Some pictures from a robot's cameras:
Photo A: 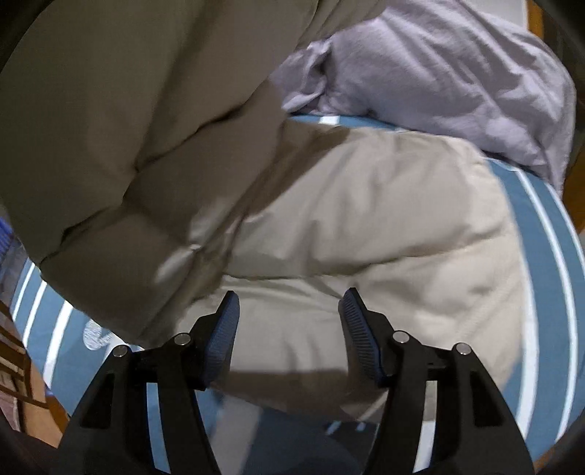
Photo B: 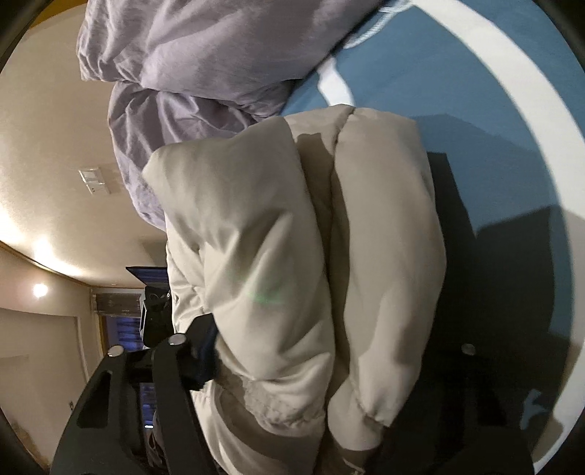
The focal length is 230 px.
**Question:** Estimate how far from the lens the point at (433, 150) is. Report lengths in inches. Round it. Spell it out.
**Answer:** Four inches.

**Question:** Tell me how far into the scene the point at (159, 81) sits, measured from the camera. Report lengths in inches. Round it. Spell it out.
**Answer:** Eight inches.

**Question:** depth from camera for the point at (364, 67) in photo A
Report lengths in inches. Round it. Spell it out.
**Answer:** Ten inches.

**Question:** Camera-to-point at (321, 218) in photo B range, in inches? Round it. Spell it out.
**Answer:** Three inches.

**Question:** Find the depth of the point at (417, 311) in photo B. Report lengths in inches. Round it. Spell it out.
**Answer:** Two inches.

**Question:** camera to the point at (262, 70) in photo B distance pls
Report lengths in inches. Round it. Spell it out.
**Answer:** Eight inches.

